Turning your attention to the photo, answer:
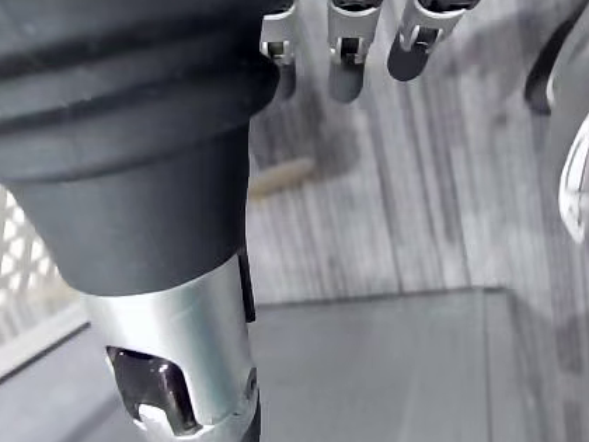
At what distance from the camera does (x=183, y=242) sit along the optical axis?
0.197 ft

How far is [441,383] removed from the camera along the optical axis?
43.8cm

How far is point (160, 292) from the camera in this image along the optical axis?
61mm

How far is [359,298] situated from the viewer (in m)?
0.691

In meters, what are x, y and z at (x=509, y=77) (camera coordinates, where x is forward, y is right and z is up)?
(0.537, 0.266, 0.177)

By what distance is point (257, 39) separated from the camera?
60 mm

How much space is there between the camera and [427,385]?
44.1 cm

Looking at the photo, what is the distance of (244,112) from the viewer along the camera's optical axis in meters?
0.059

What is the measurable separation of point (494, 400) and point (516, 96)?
1.177ft

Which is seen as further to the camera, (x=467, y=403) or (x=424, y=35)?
(x=467, y=403)

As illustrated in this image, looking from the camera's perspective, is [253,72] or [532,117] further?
[532,117]

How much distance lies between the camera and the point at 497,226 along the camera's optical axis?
603 millimetres

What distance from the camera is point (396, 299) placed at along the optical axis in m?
0.652

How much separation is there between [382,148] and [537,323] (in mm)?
326

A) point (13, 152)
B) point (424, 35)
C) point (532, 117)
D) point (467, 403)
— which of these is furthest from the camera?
point (532, 117)

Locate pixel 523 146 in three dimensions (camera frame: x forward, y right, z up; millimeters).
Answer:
(559, 291, 95)

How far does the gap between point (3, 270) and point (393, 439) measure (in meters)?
0.328

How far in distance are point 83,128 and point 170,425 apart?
0.049 metres

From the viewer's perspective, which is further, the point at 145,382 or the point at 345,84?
the point at 345,84

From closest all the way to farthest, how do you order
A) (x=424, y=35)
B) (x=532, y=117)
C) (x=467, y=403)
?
1. (x=424, y=35)
2. (x=467, y=403)
3. (x=532, y=117)

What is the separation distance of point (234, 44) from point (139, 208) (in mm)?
25

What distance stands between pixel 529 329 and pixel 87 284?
0.692 metres

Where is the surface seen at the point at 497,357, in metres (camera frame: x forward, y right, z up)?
(0.455, 0.203, -0.136)
